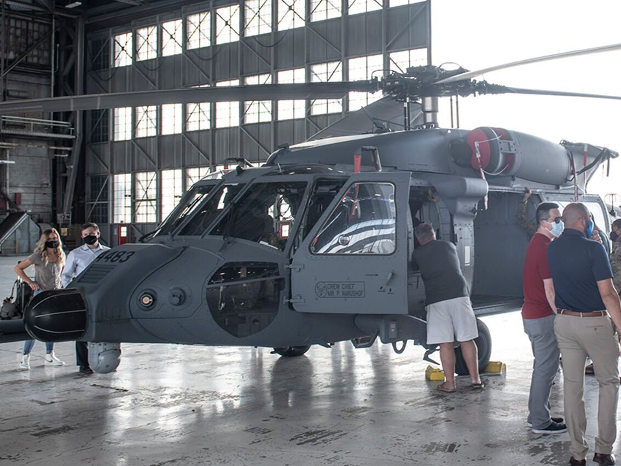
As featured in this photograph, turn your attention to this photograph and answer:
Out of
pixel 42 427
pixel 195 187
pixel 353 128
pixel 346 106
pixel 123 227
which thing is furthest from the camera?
pixel 123 227

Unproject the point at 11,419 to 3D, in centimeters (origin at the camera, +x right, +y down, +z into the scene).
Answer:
(-248, 155, 647)

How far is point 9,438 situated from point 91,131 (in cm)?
3202

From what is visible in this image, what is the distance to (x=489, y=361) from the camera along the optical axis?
843 cm

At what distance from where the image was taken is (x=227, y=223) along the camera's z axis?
7.03 meters

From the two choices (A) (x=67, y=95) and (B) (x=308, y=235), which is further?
(A) (x=67, y=95)

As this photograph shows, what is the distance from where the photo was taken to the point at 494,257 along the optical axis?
31.9 feet

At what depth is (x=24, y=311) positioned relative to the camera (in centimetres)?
599

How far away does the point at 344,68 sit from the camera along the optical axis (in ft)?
94.1

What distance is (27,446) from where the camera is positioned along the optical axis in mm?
5676

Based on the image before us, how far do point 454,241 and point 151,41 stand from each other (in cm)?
2877

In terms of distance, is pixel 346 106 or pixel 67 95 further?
pixel 67 95

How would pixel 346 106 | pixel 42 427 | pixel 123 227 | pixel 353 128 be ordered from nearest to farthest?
pixel 42 427 < pixel 353 128 < pixel 346 106 < pixel 123 227

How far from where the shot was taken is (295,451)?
5.48m

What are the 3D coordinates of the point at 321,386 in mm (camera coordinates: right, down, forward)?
(109, 1523, 7703)

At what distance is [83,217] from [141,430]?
3162 cm

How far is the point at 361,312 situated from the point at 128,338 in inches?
77.4

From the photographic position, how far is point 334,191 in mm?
7197

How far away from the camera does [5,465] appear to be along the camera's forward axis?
5226mm

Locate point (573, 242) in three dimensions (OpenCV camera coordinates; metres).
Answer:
(1.73, 0.06, 5.13)

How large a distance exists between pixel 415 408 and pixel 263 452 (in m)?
1.77

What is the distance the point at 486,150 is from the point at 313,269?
2.70m
